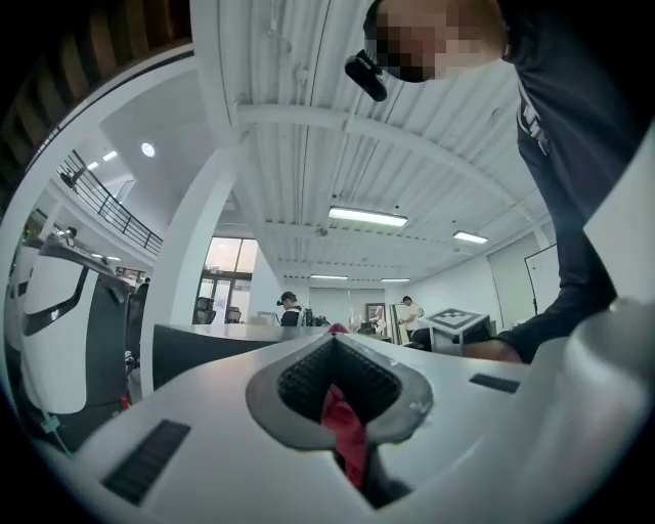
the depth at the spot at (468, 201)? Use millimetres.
2080 millimetres
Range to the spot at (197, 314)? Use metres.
1.505 metres
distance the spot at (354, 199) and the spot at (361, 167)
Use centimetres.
56.7 centimetres
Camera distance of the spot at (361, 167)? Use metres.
1.757 metres
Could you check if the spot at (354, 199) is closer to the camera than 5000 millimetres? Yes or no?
Yes
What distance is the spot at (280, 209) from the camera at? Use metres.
2.505 metres
